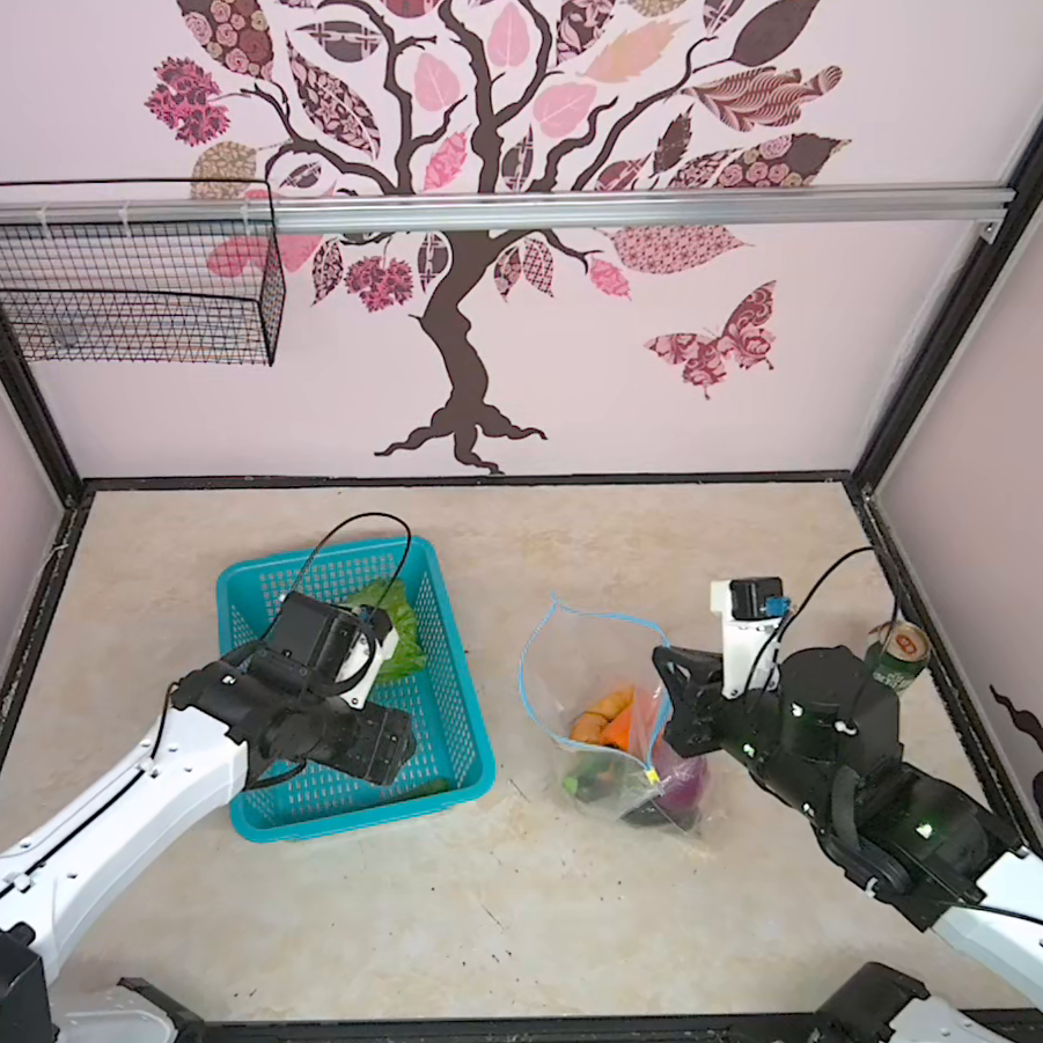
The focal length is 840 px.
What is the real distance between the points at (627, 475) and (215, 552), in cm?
61.6
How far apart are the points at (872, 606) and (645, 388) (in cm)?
41.5
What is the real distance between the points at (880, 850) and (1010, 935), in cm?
7.6
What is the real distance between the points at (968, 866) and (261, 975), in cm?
62.8
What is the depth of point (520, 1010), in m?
0.796
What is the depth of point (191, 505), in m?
1.229
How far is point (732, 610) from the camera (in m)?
0.644
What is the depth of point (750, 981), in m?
0.812
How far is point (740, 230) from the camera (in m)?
0.995
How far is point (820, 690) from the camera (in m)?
0.540
